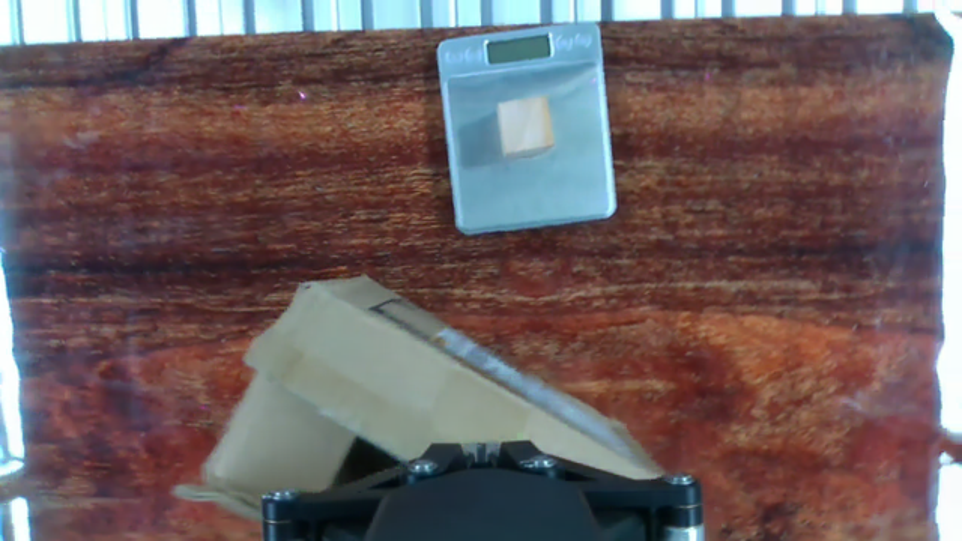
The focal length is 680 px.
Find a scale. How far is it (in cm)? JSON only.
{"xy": [522, 75], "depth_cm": 44.2}
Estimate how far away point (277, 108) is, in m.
0.461
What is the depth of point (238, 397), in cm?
47.4
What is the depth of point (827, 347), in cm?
46.0
